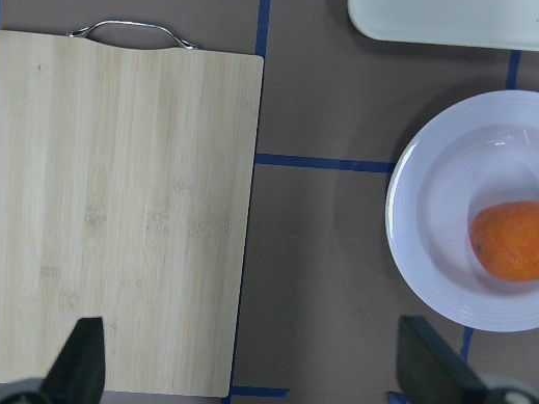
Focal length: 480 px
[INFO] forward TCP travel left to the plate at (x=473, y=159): 0.290 meters
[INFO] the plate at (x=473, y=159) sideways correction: right 0.228 meters
